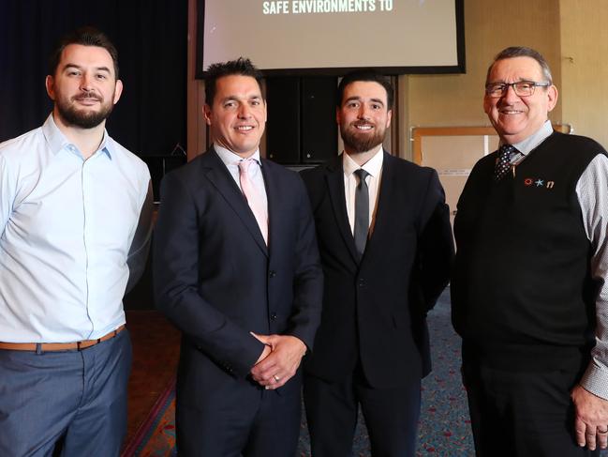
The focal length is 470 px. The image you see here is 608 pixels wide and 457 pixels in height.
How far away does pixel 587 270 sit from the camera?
1290 millimetres

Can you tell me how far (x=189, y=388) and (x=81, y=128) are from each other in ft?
2.87

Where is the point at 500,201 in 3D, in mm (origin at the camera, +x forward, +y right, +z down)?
(1373, 575, -79)

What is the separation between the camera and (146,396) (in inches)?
120

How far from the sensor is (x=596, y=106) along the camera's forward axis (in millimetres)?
6027

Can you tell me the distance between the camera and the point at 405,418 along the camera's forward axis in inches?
61.2

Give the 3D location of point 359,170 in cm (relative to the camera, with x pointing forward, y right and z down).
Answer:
(169, 20, -21)

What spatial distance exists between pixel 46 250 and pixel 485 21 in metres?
6.22

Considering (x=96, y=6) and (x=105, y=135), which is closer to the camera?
(x=105, y=135)

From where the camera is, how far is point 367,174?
1691 mm

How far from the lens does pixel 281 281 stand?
57.3 inches

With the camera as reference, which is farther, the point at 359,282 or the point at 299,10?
the point at 299,10

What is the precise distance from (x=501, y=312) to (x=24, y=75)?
25.4 feet

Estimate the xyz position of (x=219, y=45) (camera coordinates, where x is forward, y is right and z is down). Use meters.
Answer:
(5.67, -1.02, -2.20)

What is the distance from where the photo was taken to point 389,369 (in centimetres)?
154

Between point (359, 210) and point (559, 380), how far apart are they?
0.78 meters

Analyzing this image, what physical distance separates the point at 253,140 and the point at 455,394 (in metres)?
2.35

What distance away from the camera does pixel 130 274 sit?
175 centimetres

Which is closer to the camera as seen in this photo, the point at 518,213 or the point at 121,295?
the point at 518,213

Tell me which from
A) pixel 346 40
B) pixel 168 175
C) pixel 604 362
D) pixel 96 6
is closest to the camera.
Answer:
pixel 604 362

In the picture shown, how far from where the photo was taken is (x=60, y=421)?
1.41m

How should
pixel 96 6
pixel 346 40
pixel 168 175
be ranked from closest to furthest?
pixel 168 175
pixel 346 40
pixel 96 6

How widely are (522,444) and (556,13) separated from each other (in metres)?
6.23
